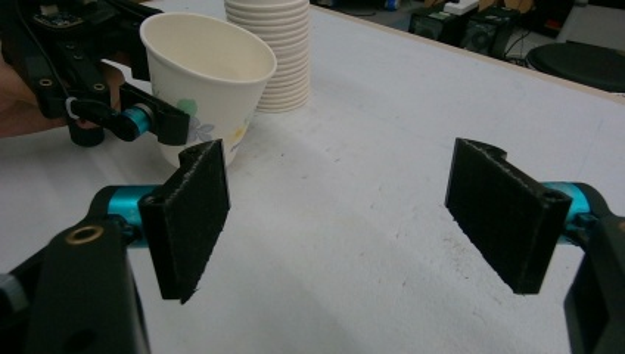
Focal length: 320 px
Of the pair pixel (19, 196) and pixel (227, 326), the one farther out is pixel (19, 196).
The z-distance from the camera to pixel (146, 177) is 9 inches.
Pixel (227, 326) and pixel (19, 196) are 7 inches apart.
From the lens, pixel (444, 98) is about 13 inches away.
The image puts pixel (580, 61) at a depth of 36 inches.
The range from the camera to pixel (397, 211) is 9 inches.
Measured in 3D, the distance from pixel (146, 177) to pixel (118, 251) is 8 inches.
